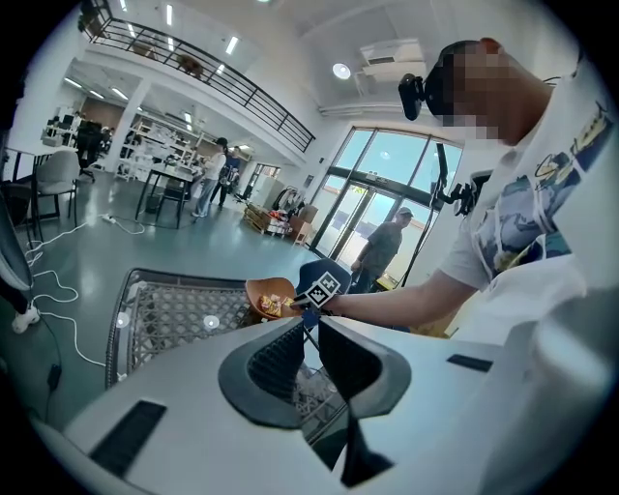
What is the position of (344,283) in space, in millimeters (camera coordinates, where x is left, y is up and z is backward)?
(-254, -289, -1089)

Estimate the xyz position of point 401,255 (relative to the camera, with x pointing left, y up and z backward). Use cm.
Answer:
(-204.7, -21.7, -302.2)

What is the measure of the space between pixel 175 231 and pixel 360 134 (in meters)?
5.287

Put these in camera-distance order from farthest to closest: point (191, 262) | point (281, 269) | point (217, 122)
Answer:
point (217, 122) → point (281, 269) → point (191, 262)

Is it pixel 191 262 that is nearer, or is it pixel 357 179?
pixel 191 262

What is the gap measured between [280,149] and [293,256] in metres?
3.434

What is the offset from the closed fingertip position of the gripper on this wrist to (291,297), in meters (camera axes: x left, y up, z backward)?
(0.096, -0.171, -0.508)

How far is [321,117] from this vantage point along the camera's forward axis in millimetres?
4163

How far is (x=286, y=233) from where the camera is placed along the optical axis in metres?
3.974

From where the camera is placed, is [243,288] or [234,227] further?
[234,227]

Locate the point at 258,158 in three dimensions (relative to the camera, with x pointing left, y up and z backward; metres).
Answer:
(2.017, 3.367, -4.917)

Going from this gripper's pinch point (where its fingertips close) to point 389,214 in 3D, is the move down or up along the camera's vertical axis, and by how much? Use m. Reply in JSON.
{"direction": "up", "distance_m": 0.842}

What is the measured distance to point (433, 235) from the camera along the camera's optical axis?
2419mm

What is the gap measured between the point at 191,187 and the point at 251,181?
381.6cm

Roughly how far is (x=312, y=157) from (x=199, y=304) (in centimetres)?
513.0

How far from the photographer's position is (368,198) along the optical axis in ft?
12.004

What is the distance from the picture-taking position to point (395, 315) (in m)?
0.332

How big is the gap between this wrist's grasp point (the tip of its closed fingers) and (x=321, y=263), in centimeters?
114.3

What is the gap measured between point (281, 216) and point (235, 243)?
1686 millimetres

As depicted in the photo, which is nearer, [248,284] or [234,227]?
[248,284]

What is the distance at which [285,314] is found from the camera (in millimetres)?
521

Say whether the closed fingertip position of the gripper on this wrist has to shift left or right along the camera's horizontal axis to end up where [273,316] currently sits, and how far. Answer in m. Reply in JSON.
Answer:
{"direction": "left", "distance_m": 0.151}

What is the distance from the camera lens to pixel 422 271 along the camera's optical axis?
8.066 feet

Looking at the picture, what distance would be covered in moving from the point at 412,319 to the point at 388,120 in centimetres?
499.9

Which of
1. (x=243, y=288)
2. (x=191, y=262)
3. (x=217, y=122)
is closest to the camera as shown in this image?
(x=243, y=288)

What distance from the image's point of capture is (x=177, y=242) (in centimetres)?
151.9

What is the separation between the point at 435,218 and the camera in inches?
97.14
